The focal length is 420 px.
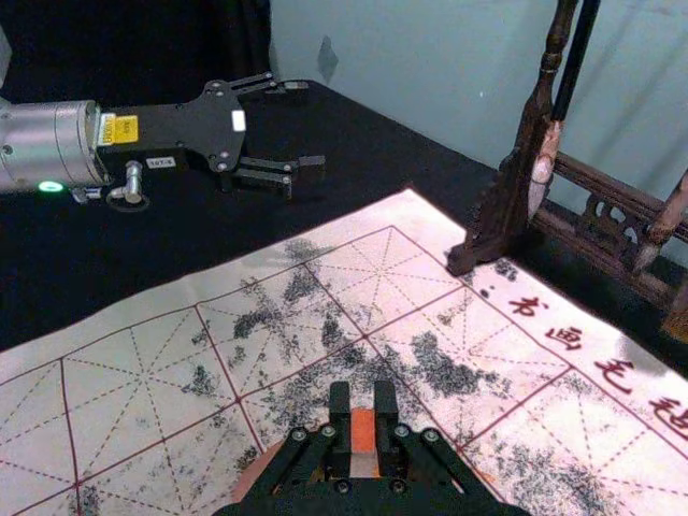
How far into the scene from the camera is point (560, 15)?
0.809ft

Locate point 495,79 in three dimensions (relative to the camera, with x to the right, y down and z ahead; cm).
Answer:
(16.1, -18.9, 44.2)

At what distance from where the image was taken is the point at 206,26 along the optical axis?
818 millimetres

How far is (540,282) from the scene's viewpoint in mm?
341

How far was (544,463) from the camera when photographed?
0.233 m

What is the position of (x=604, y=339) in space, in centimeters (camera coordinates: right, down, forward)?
(18.4, 5.7, 29.3)

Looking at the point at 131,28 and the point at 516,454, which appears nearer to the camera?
the point at 516,454

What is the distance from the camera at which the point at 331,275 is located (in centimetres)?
36.3

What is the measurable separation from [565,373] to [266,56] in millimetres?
841

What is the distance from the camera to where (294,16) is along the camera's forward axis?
74.9 cm

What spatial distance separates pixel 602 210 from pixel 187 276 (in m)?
0.321

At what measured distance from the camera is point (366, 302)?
335 mm

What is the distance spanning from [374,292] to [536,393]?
0.137 metres

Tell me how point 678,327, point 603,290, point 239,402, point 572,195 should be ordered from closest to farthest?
point 678,327 < point 239,402 < point 603,290 < point 572,195

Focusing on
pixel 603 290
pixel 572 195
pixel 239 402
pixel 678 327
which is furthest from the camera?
pixel 572 195

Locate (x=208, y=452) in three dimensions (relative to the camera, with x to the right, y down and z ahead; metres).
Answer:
(-0.080, 0.116, 0.251)

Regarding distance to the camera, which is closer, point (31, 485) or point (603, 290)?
point (31, 485)

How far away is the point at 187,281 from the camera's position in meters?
0.364

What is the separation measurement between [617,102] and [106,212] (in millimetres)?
499

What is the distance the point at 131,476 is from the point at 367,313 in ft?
0.604

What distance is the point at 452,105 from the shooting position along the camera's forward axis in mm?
506

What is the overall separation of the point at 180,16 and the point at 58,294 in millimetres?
648
